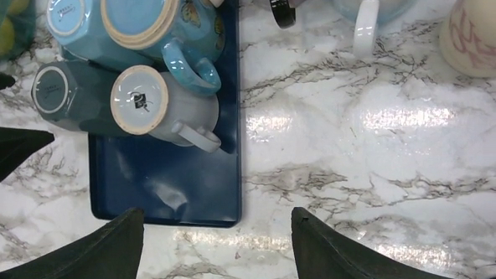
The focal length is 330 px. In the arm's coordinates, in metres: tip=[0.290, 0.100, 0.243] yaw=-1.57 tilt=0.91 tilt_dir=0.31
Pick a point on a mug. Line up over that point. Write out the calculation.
Mug: at (150, 104)
Going straight down, the gripper lands at: (299, 184)
Error right in the image ≈ -0.128 m
Error up in the image ≈ 0.081 m
Image right, in the arm's axes = (cos(yaw), sin(yaw)) = (cos(-1.57), sin(-1.57)) = (0.001, -1.000)
Image up, in the arm's axes = (-sin(yaw), cos(yaw)) = (1.000, 0.001)
Move = error right × image right + error up × image up = -0.128 × (0.001, -1.000) + 0.081 × (1.000, 0.001) = (0.081, 0.128) m
New position = tip + move = (0.290, 0.100) + (0.081, 0.128) = (0.371, 0.228) m
Distance to move = √(0.081² + 0.128²) = 0.151 m
Lined up before the move (within 0.02 m)? 0.151 ≥ 0.02, so no
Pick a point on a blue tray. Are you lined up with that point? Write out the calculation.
Blue tray: at (182, 185)
Going straight down, the gripper lands at: (299, 184)
Error right in the image ≈ -0.144 m
Error up in the image ≈ -0.004 m
Image right, in the arm's axes = (cos(yaw), sin(yaw)) = (cos(-1.57), sin(-1.57)) = (0.001, -1.000)
Image up, in the arm's axes = (-sin(yaw), cos(yaw)) = (1.000, 0.001)
Move = error right × image right + error up × image up = -0.144 × (0.001, -1.000) + (-0.004) × (1.000, 0.001) = (-0.004, 0.144) m
New position = tip + move = (0.290, 0.100) + (-0.004, 0.144) = (0.286, 0.244) m
Distance to move = √((-0.004)² + 0.144²) = 0.144 m
Lined up (within 0.02 m)? 0.144 ≥ 0.02, so no
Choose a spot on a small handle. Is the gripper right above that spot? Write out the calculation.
Small handle: at (368, 10)
Going straight down, the gripper lands at: (299, 184)
Error right in the image ≈ 0.068 m
Error up in the image ≈ 0.142 m
Image right, in the arm's axes = (cos(yaw), sin(yaw)) = (cos(-1.57), sin(-1.57)) = (0.001, -1.000)
Image up, in the arm's axes = (-sin(yaw), cos(yaw)) = (1.000, 0.001)
Move = error right × image right + error up × image up = 0.068 × (0.001, -1.000) + 0.142 × (1.000, 0.001) = (0.142, -0.068) m
New position = tip + move = (0.290, 0.100) + (0.142, -0.068) = (0.432, 0.032) m
Distance to move = √(0.142² + (-0.068)²) = 0.157 m
Lined up (within 0.02 m)? 0.157 ≥ 0.02, so no
